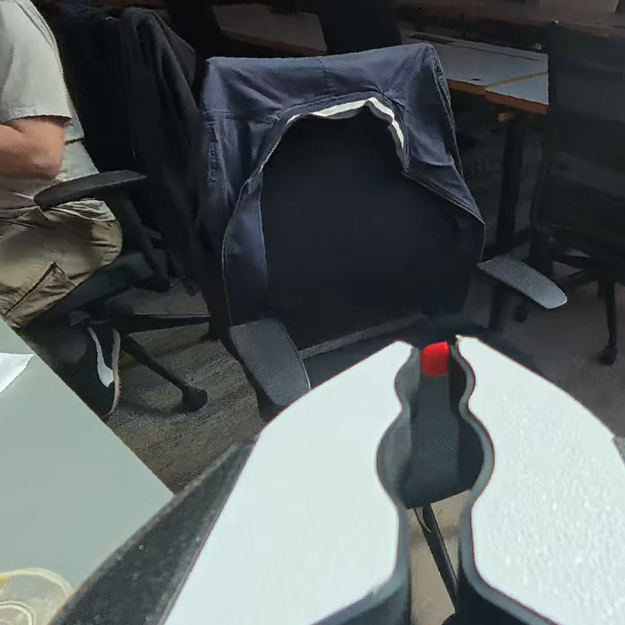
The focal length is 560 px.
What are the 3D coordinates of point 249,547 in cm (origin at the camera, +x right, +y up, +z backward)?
(-0.8, -3.2, -7.6)

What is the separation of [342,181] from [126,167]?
855 mm

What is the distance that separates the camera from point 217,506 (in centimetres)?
8.5

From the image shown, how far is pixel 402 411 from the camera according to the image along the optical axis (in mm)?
100

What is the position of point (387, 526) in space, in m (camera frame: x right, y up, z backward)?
(0.011, -0.030, -0.075)

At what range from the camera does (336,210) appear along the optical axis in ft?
3.769

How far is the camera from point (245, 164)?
106.7 centimetres

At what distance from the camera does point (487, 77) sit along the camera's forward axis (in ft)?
7.083

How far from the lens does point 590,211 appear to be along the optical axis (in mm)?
1781

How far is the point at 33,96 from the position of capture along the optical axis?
1401 millimetres

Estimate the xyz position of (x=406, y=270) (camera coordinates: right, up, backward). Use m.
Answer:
(0.220, 0.090, -1.255)

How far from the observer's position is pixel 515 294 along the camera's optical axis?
1.119 m

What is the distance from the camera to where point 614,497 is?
73 millimetres
